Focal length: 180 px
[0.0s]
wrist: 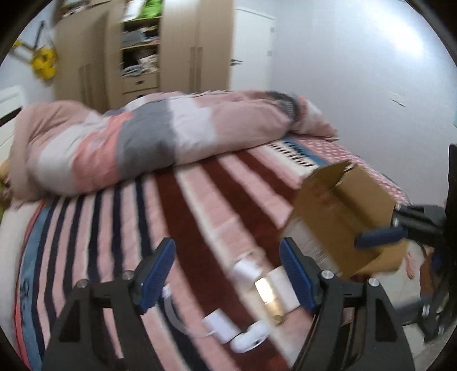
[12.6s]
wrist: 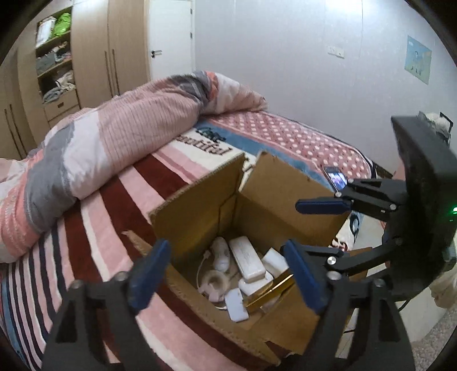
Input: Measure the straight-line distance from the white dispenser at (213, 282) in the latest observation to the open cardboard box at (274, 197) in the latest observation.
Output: That's roughly 16.4 cm.
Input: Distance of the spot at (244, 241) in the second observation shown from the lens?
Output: Close to 29.2 cm.
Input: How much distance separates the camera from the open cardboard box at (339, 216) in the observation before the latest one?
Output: Maybe 18.3 cm.
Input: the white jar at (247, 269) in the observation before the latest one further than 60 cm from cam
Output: no
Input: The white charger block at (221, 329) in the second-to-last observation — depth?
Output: It's 20.7 cm away.
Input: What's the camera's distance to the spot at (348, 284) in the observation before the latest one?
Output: 6.5 cm from the camera.
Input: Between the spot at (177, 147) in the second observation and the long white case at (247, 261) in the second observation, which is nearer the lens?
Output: The long white case at (247, 261) in the second observation, I think.
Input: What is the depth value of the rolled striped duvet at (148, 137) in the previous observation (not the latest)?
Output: It's about 45.9 cm away.
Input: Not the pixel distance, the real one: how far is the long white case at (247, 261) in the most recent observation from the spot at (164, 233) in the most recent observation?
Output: Straight line: 14.5 cm.
